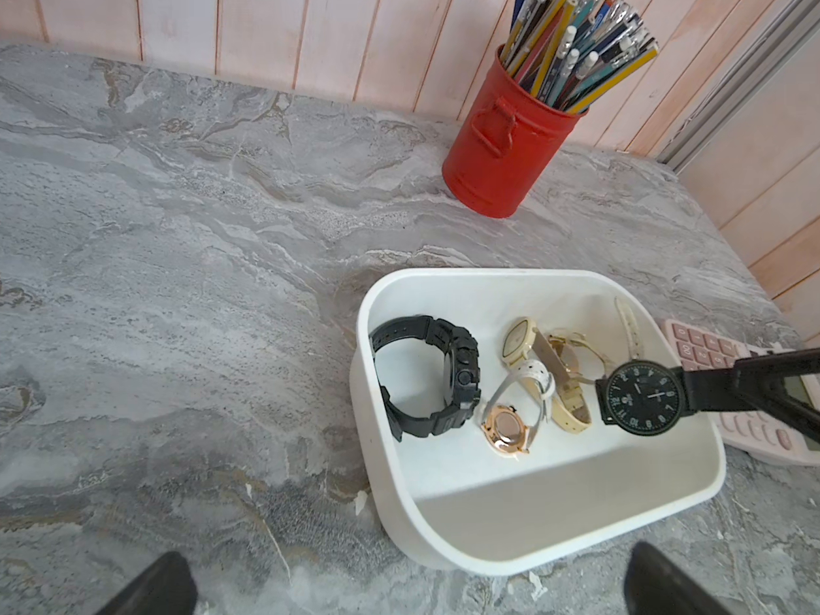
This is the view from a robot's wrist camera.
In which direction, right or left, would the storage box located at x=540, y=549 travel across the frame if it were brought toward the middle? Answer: left
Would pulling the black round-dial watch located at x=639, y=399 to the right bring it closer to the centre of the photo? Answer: no
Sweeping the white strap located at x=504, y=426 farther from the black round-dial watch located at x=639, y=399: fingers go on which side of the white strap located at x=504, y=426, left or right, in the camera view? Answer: right
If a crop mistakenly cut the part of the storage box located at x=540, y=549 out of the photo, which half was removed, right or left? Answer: right
